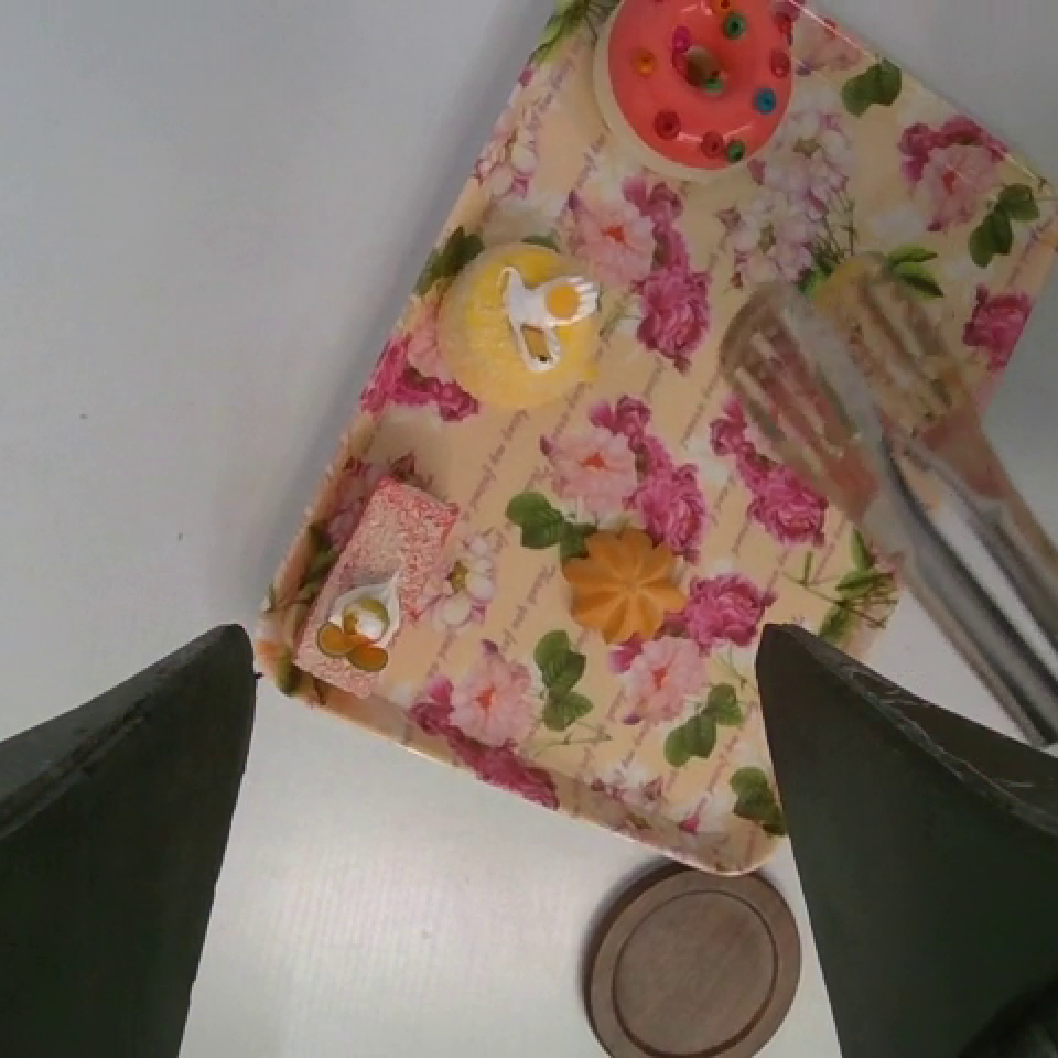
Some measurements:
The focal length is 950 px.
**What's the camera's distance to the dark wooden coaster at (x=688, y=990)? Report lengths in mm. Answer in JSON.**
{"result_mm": 366}

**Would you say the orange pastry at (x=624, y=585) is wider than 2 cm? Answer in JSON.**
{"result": true}

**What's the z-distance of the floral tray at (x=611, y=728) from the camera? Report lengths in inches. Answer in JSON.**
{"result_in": 13.8}

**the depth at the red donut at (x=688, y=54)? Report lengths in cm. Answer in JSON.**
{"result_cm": 30.7}

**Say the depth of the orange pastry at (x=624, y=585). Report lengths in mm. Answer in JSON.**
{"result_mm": 333}

